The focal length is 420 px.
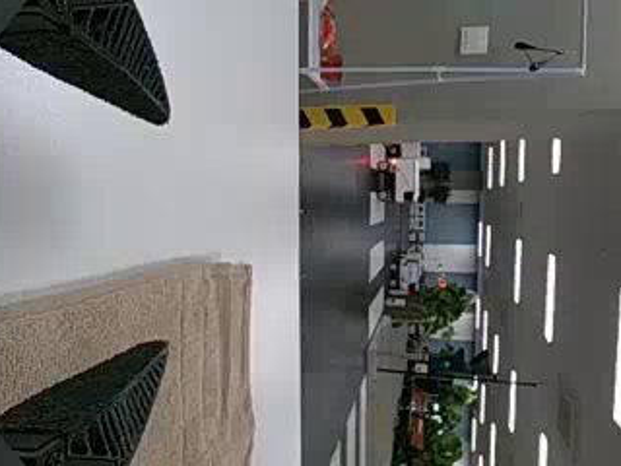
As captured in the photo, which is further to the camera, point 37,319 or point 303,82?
point 303,82

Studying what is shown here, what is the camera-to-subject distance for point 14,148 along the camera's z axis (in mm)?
203

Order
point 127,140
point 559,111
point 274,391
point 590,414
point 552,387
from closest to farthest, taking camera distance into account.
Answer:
1. point 127,140
2. point 274,391
3. point 559,111
4. point 590,414
5. point 552,387

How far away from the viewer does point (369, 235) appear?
671.0 centimetres

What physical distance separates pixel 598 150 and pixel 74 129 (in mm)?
5211

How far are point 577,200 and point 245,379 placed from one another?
18.422 ft

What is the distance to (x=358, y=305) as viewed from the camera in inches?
227.36

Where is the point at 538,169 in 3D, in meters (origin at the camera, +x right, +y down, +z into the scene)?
(3.778, -1.047, 6.687)

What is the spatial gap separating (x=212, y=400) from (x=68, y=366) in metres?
0.162

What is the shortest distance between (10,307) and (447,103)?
203.3 cm

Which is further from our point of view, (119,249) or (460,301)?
(460,301)

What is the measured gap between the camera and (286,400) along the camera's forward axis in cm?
55.2

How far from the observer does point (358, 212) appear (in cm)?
568.2

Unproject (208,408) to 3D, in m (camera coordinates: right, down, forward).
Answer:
(-0.083, 0.145, 0.353)

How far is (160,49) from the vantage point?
0.983 feet

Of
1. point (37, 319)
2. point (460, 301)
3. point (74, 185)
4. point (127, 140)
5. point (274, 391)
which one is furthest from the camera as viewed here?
point (460, 301)

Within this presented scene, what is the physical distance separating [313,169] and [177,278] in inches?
132.13

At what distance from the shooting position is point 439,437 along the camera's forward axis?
9281 millimetres

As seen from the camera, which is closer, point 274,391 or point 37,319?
point 37,319

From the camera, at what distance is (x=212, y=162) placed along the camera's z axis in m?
0.371

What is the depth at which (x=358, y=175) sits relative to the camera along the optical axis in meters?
5.635

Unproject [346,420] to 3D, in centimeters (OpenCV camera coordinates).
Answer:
(44.2, 226.2, 505.3)

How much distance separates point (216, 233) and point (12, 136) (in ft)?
0.624
